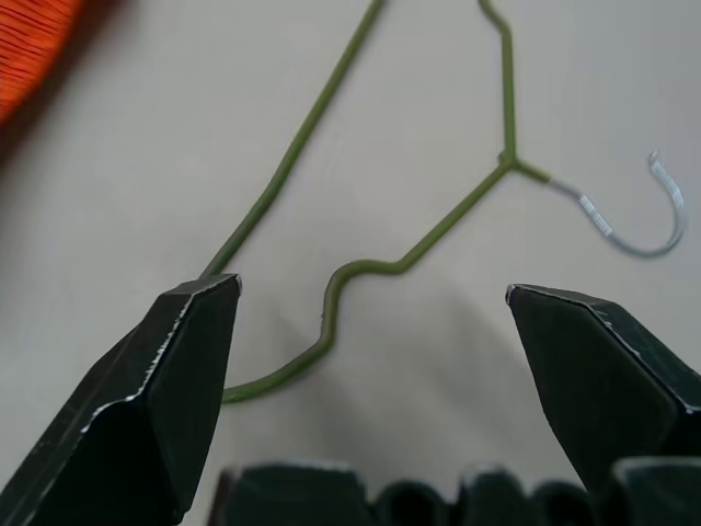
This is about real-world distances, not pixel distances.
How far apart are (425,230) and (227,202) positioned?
0.076 m

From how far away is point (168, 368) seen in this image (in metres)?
0.061

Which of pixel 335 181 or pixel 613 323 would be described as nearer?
pixel 613 323

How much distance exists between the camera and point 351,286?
154 mm

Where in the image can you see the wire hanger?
[362,264]

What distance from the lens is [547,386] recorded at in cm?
8.6

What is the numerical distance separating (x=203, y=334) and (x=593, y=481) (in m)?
0.070

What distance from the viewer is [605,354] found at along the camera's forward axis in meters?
0.068

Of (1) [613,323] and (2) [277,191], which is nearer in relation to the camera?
(1) [613,323]

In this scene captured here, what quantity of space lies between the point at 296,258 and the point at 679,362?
113 mm

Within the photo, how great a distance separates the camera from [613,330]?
6.8cm

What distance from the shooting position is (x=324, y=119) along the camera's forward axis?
0.590 ft

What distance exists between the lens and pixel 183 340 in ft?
0.218

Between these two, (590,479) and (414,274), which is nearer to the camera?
(590,479)

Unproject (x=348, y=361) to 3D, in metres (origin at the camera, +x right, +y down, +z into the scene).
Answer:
(0.001, 0.033, 0.144)

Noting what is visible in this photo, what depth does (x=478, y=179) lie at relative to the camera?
185 mm

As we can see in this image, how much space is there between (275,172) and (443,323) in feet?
0.275

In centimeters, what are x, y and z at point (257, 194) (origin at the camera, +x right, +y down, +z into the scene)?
(-3.2, -2.5, 16.0)
